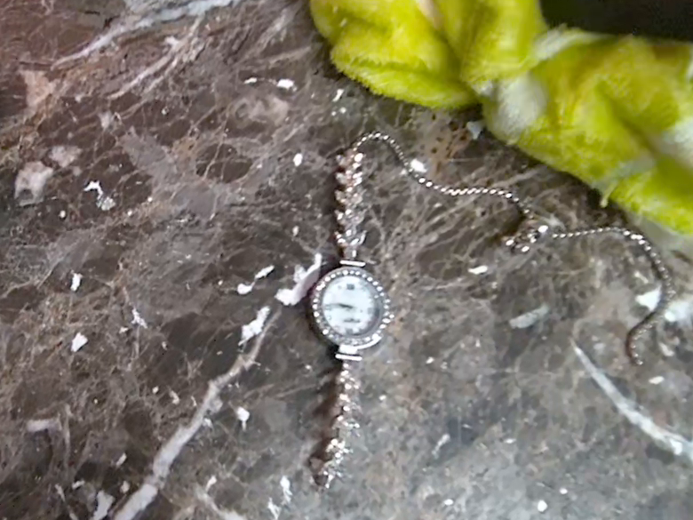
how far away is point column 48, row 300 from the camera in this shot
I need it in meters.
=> 0.186 meters.
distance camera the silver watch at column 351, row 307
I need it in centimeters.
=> 21.2 centimeters.
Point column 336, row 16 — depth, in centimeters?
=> 22.8 centimeters.
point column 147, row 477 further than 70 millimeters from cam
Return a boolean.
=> True
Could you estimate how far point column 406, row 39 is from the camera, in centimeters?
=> 22.4 centimeters.
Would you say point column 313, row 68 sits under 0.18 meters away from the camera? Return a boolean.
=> False
